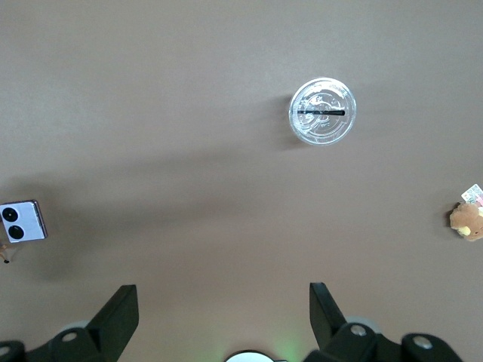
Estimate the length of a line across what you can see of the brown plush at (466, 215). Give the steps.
True span ≈ 7.5 cm
Endpoints: (466, 203), (466, 239)
Apparent span = 239 − 203 = 36 px
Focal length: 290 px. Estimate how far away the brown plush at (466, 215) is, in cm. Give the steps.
Distance = focal length × true span / apparent span = 290 × 7.5 / 36 = 60.4 cm
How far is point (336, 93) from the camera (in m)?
0.417
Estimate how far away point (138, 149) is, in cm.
58.2
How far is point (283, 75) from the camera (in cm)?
54.3
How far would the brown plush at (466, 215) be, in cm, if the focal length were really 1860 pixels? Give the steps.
Distance = focal length × true span / apparent span = 1860 × 7.5 / 36 = 387.5 cm
